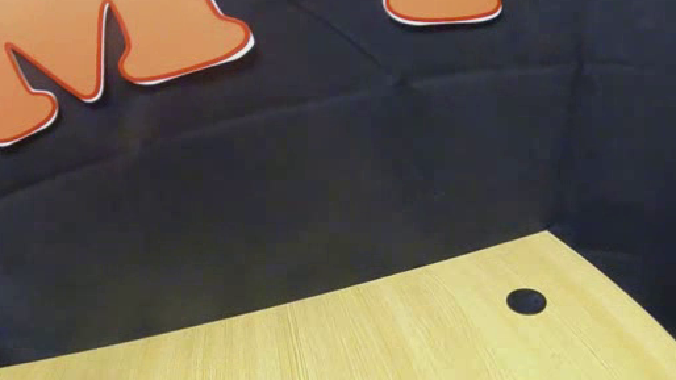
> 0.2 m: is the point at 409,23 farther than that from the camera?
Yes
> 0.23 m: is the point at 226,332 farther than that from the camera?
Yes
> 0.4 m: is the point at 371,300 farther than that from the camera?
Yes
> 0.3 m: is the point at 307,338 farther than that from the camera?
Yes
